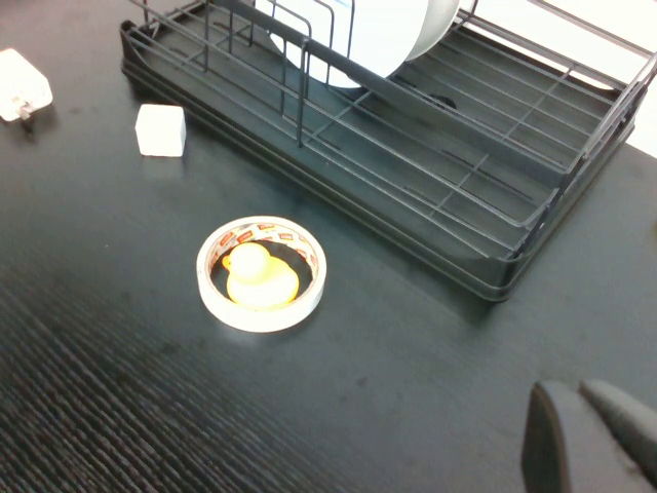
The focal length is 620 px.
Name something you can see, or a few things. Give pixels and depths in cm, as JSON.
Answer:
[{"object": "rubber duck", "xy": [255, 275], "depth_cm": 42.8}]

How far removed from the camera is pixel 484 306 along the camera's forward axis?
47.6cm

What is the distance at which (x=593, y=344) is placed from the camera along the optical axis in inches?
18.33

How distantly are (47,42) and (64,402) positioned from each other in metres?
0.395

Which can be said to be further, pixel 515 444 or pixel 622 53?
pixel 622 53

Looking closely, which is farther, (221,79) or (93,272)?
(221,79)

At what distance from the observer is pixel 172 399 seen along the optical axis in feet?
1.322

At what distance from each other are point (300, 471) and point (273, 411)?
0.043 meters

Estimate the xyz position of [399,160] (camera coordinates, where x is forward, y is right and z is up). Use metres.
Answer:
(0.552, 0.065, 0.089)

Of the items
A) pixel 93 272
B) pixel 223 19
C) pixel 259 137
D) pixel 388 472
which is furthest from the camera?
pixel 223 19

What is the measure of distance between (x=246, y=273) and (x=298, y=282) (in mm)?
44

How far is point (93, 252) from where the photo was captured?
469 mm

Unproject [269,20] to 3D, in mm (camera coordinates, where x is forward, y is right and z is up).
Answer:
(474, -43, 182)

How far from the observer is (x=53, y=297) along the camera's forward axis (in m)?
0.441

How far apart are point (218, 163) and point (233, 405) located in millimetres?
228

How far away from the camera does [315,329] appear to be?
44.7 cm

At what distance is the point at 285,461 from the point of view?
0.385 meters

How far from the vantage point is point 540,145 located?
1.930 ft
